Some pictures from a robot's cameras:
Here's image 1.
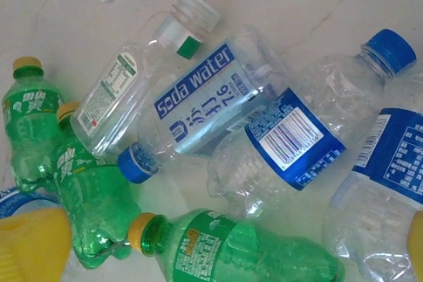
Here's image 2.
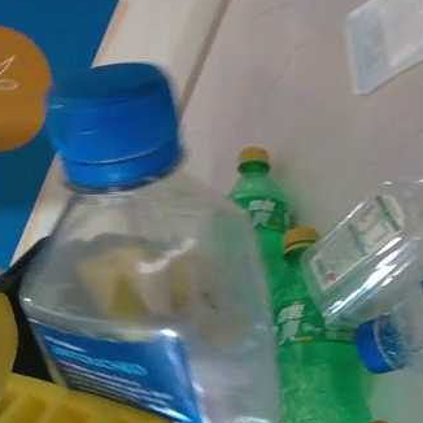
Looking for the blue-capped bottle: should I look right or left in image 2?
left
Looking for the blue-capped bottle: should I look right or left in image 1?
right
